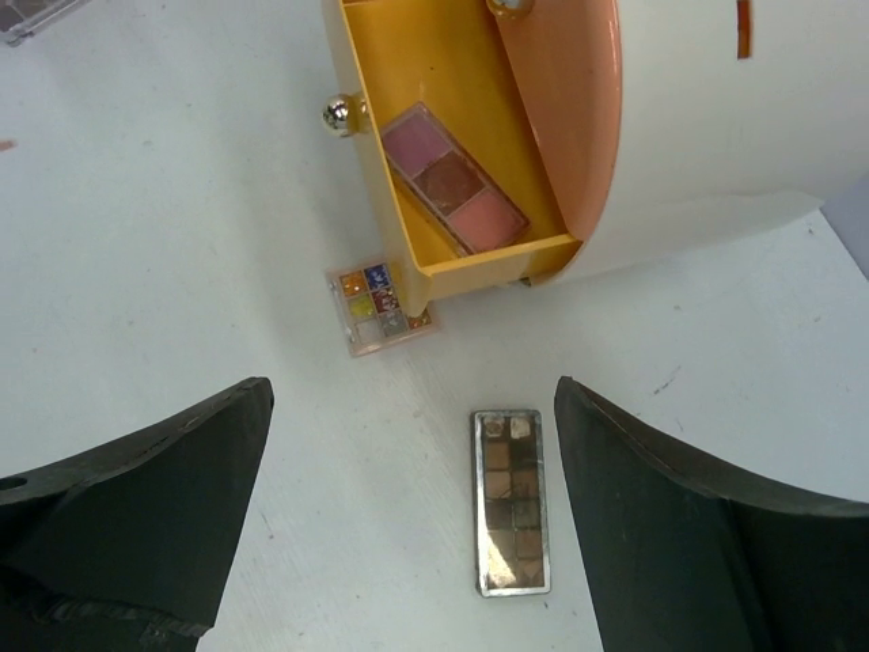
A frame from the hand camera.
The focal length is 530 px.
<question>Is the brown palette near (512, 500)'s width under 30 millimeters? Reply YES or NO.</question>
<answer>NO.</answer>
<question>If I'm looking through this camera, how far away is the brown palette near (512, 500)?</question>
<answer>Roughly 386 millimeters from the viewpoint.</answer>
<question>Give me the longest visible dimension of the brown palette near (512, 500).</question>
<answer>I'd say 130 millimeters.</answer>
